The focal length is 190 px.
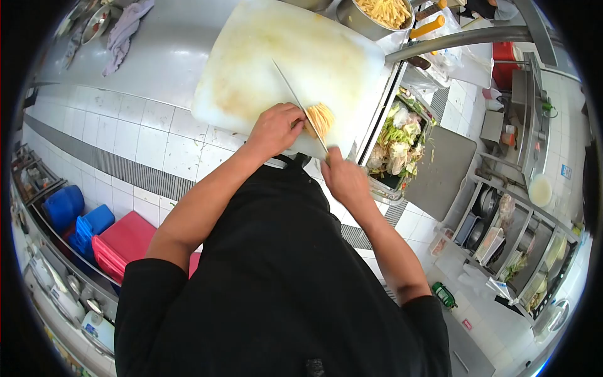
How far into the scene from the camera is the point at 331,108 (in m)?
0.41

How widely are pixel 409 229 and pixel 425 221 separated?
25.5 centimetres

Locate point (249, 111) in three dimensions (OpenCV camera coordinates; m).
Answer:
(-0.121, -0.168, 0.385)

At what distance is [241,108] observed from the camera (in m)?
0.38

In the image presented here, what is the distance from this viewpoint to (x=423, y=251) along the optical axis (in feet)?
6.95

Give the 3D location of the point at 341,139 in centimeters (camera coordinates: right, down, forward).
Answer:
(8.9, -11.9, 44.5)

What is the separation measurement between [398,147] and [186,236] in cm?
75.6

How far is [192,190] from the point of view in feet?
0.95

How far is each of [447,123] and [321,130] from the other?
1.76 metres

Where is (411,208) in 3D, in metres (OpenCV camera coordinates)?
(1.067, 0.200, 1.711)

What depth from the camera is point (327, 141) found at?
433 mm

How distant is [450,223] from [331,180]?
2432 millimetres

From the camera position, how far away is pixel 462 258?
1.52m

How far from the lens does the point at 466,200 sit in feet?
6.15

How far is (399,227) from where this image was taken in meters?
1.73

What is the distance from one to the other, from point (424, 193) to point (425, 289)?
0.51 m

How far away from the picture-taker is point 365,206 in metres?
0.36

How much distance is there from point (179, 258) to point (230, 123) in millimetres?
300

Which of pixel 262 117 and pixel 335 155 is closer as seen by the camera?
pixel 262 117
